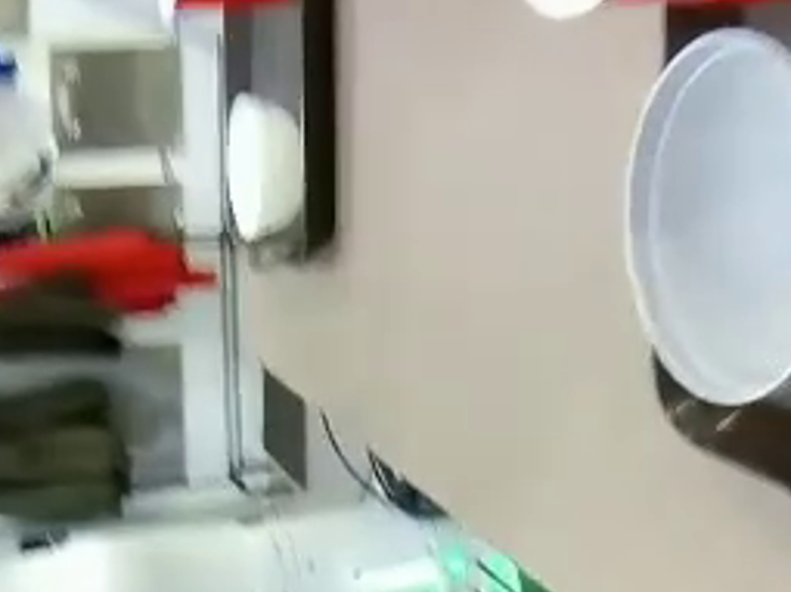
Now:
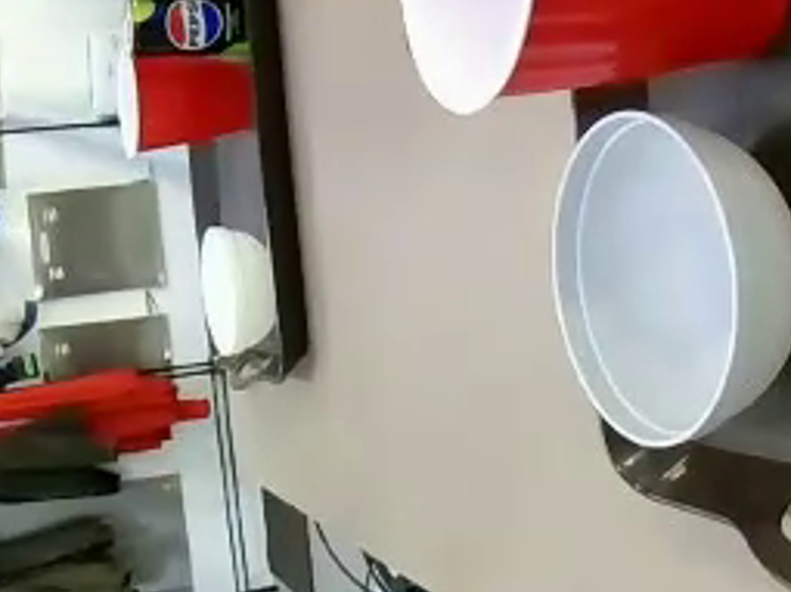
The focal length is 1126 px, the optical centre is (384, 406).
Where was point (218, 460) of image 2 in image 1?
[221, 330]
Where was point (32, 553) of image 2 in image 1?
[28, 413]
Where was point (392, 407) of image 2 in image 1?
[419, 308]
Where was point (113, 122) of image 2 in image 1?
out of view
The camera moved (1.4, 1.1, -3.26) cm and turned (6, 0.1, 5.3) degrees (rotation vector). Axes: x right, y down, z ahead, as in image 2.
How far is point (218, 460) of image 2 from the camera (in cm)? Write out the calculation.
Same point in image 1: (221, 330)
Lens distortion: small
With the camera's turn undone = (221, 330) rotated by (-6, -0.1, -5.3) degrees = (218, 463)
Disparity in y = 463 - 460 = 3 px, too small to triangulate
Depth by eye ≈ 455.4 cm
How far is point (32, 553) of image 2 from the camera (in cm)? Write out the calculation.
Same point in image 1: (28, 413)
Lens distortion: too large to triangulate
Depth by eye ≈ 420.2 cm
